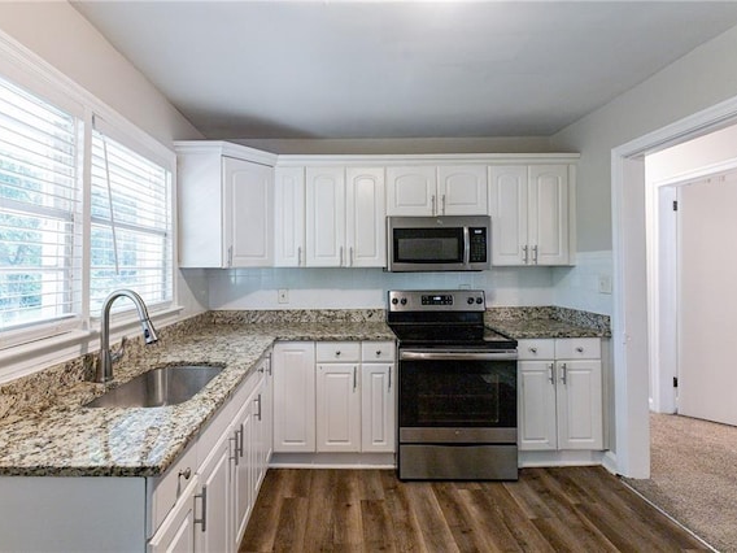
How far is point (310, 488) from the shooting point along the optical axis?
2390 mm

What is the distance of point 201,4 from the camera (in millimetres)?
1581

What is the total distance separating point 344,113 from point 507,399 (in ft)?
7.26

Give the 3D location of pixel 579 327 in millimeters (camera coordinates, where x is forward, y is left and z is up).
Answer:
(2796, -1506, -367)

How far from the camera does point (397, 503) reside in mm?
2247

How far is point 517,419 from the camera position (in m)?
2.50

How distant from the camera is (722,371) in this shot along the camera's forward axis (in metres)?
3.35

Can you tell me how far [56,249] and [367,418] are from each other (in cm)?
196

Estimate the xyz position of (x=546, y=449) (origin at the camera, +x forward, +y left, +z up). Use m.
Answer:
(2.66, -1.21, -1.18)

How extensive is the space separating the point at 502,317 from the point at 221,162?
2.46 m

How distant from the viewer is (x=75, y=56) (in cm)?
159

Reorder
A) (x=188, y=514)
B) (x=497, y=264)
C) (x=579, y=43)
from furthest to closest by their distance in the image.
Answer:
(x=497, y=264) > (x=579, y=43) > (x=188, y=514)

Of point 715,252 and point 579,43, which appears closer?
point 579,43

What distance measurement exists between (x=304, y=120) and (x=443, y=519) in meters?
2.71

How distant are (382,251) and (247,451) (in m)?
1.63

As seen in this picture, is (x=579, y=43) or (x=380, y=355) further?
(x=380, y=355)

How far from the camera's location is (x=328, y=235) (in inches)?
115

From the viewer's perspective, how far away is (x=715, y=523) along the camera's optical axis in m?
2.04

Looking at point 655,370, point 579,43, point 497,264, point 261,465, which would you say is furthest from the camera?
point 655,370

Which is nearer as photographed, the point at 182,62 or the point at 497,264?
the point at 182,62

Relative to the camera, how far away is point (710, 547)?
1884 millimetres

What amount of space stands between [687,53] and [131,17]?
2.69 m

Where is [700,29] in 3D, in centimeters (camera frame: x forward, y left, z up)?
(181, -153, 114)
